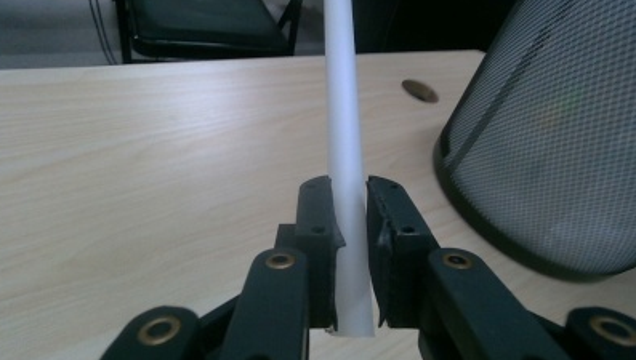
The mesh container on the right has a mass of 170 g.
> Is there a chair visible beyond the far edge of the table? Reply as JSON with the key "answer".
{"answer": "yes"}
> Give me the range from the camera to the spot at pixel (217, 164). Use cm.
around 25.1 cm
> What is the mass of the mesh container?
The mesh container has a mass of 170 g.
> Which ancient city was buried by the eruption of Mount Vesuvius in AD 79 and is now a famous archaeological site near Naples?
The city was Pompeii.
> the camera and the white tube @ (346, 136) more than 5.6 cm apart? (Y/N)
Y
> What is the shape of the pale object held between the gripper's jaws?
It is a long, thin cylinder.
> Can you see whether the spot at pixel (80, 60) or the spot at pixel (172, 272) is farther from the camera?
the spot at pixel (80, 60)
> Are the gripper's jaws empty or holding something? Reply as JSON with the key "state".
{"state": "holding something"}
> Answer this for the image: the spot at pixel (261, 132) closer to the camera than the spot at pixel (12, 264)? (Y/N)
N
